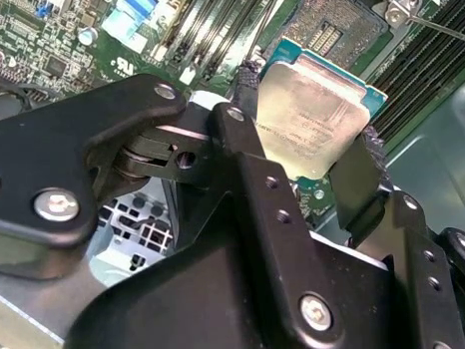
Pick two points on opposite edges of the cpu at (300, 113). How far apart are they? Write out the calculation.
Physical size: about 4.2 cm
Edge pixels: (257, 87), (350, 143)
Size in pixels = sqrt((350 - 257)^2 + (143 - 87)^2) = 109 px
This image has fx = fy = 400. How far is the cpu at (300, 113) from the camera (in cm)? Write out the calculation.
Distance from the camera = focal length * physical size / size in pixels = 400 * 4.2 / 109 = 15.4 cm
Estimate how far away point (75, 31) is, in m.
0.241
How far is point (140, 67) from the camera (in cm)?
25.4
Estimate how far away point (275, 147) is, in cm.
15.0
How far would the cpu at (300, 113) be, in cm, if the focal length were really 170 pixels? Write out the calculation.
Distance from the camera = focal length * physical size / size in pixels = 170 * 4.2 / 109 = 6.6 cm
